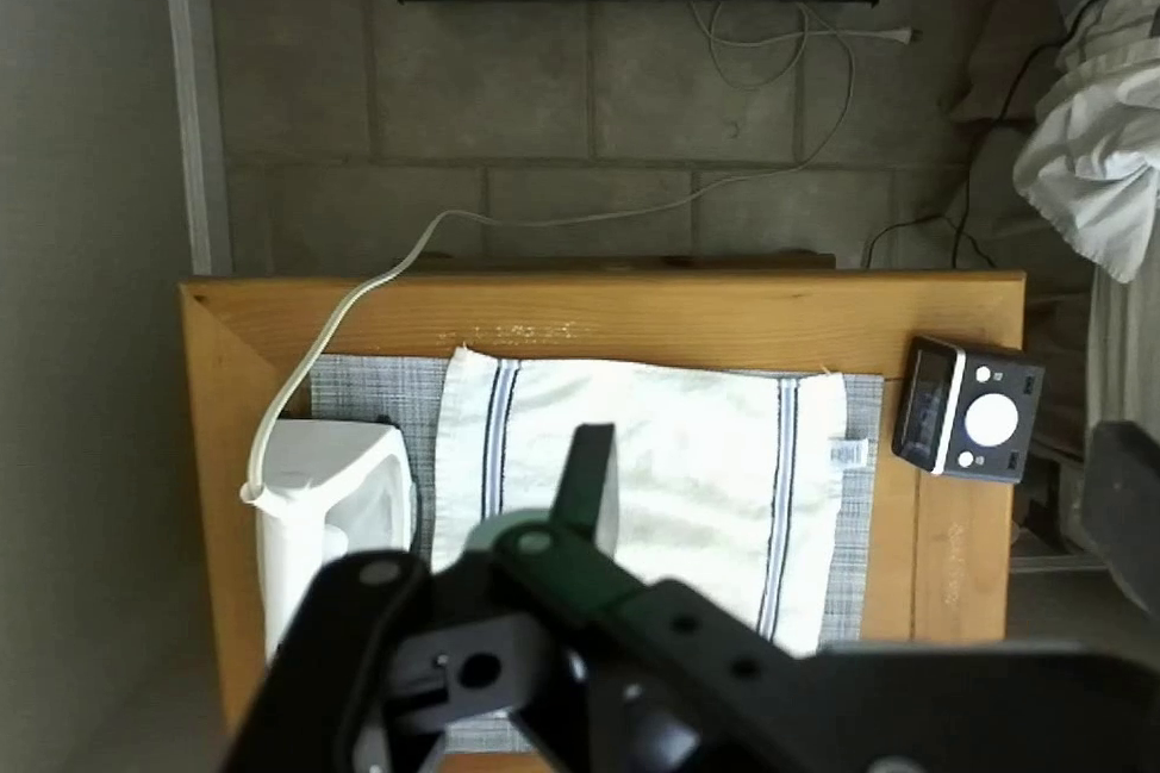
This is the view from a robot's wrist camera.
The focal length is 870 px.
[request] Find the depth of the grey woven mat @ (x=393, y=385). In cm, please. A rough figure will do.
[reply] Around 67 cm
[request] Determine whether the boxy black gadget is narrower than 4 cm. True or false?
[reply] False
[request] Guess how far the brown wooden worktop is from the lens. In cm, please. A rough figure will do.
[reply] Around 67 cm
[request] which one closer to camera, the white clothes iron or the blue-striped white cloth towel?
[reply] The white clothes iron
